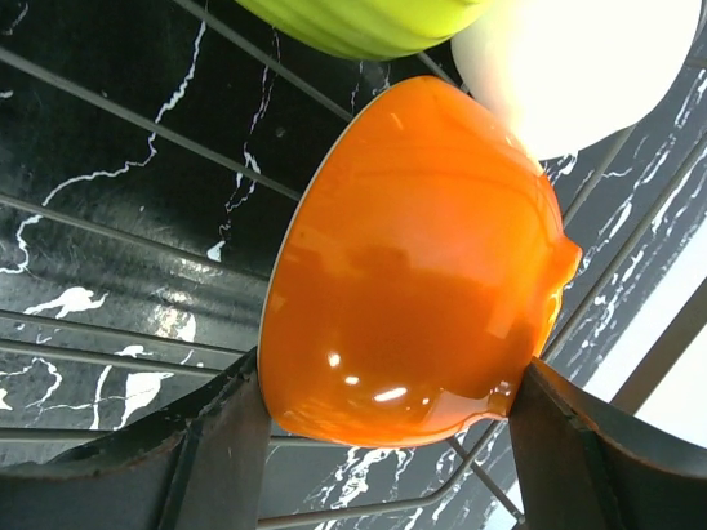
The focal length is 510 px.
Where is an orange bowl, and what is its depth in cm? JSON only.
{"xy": [418, 263], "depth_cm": 10.7}
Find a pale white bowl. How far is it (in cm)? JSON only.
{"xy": [586, 57], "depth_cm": 14.8}
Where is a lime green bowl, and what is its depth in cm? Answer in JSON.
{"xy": [355, 4], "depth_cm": 11.0}
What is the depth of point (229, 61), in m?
0.151
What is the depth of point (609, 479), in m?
0.072
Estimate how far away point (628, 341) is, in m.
0.509
